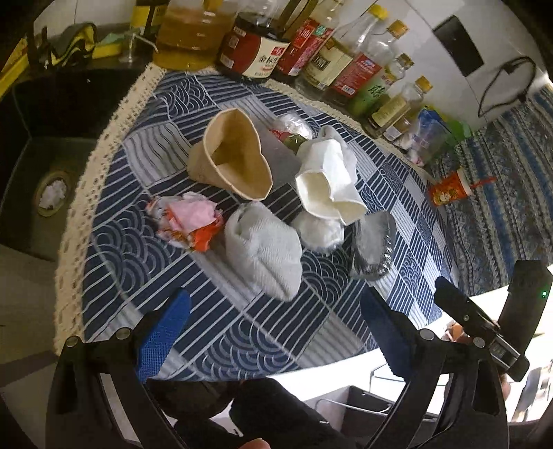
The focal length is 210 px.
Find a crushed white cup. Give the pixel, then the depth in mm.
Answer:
(328,186), 175 mm

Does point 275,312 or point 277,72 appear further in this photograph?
point 277,72

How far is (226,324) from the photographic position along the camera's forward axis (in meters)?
0.18

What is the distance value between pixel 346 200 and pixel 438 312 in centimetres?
41.2

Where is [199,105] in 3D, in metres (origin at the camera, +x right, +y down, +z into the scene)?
(-0.106, -0.171, 0.241)

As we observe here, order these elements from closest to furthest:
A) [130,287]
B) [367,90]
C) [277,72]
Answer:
1. [130,287]
2. [277,72]
3. [367,90]

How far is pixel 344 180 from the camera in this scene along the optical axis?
0.674ft

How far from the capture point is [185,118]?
224 mm

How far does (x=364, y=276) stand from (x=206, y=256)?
0.18 m

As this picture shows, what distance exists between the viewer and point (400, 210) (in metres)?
0.38

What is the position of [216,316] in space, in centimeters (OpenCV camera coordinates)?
(-5.5, 7.7, 17.6)

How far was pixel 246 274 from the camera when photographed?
0.527 feet

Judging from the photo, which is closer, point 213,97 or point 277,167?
point 277,167

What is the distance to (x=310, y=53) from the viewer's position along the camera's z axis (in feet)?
0.92

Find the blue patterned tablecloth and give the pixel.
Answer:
[241, 331]

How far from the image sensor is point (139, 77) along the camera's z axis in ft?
0.67

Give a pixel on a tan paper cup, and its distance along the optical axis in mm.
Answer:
(231, 159), 188 mm

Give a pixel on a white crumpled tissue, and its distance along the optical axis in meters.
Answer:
[266, 250], 0.157 meters

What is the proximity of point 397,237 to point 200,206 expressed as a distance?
0.34 meters

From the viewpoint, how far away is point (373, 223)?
0.823 ft

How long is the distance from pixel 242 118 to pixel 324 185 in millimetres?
89

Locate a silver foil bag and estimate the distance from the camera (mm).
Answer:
[373,245], 239 mm

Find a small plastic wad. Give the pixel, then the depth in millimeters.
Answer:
(319, 229), 206 millimeters
